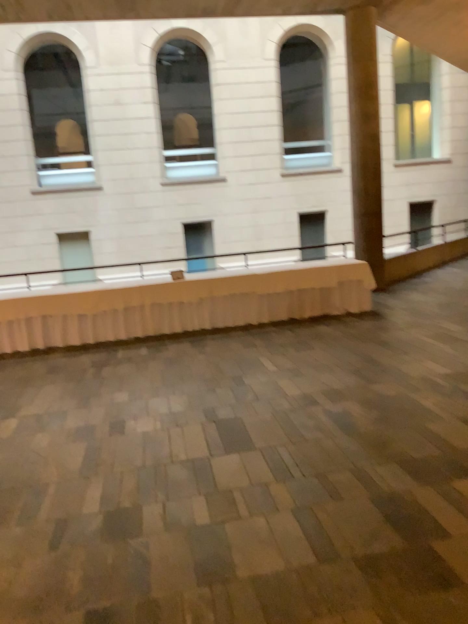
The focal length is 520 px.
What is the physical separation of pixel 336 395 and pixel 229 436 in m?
1.14

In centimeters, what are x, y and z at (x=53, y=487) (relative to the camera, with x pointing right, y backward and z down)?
(-112, -323, 114)

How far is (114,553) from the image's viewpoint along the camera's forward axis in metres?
2.50

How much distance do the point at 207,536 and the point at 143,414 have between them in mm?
1876

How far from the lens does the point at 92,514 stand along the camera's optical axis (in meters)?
2.88

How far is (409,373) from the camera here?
15.7ft

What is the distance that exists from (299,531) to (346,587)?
1.42 feet

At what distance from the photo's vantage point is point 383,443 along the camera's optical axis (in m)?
3.43

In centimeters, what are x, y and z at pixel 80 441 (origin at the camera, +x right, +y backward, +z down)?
(-115, -390, 102)

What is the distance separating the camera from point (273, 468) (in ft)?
10.6

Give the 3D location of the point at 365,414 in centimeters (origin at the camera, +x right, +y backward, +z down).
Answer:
(101, -394, 83)

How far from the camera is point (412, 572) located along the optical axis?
7.19 feet

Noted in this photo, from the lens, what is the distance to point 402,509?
8.75 feet

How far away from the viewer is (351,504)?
2746 millimetres

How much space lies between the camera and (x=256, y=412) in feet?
13.8

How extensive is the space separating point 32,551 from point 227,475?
115 cm
